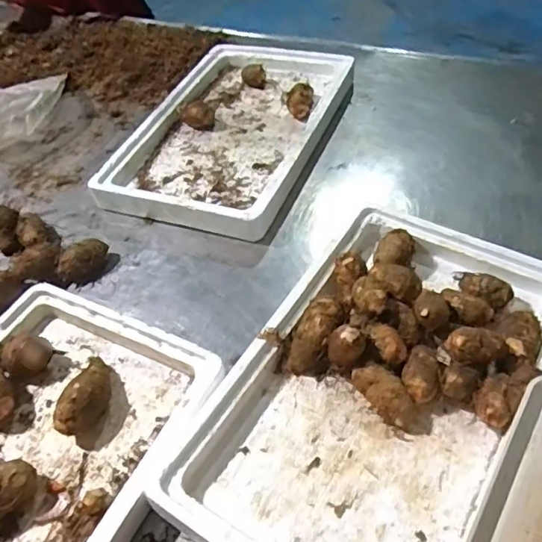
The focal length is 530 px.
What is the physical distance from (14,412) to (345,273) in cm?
41.2

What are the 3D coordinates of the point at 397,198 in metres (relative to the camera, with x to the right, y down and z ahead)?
(0.192, -0.109, 0.809)

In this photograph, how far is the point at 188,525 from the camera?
1.549ft

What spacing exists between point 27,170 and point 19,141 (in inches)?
3.10

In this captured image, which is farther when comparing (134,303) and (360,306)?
(134,303)

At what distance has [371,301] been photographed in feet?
1.946

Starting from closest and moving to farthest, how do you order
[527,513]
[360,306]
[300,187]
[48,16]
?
1. [527,513]
2. [360,306]
3. [300,187]
4. [48,16]

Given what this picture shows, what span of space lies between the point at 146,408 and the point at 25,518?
15.4cm

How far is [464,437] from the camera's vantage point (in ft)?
1.774

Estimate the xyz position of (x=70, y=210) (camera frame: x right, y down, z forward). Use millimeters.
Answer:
(-329, -99, 873)

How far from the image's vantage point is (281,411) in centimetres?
57.2

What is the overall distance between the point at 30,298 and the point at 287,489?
0.411 meters

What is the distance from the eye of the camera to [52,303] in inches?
27.25

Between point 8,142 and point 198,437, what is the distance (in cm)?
73.5

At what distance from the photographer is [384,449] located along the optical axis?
538mm

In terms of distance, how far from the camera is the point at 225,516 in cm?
49.6

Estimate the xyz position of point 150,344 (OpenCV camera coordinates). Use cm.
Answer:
(-14.2, 8.7, 62.9)

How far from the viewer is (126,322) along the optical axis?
648 millimetres

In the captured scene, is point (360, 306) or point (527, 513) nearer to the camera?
point (527, 513)

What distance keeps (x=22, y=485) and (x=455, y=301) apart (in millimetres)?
501

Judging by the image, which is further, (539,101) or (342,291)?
(539,101)

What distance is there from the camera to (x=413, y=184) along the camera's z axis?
82.8 centimetres

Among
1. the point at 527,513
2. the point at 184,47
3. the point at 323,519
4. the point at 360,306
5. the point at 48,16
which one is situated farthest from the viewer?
the point at 48,16
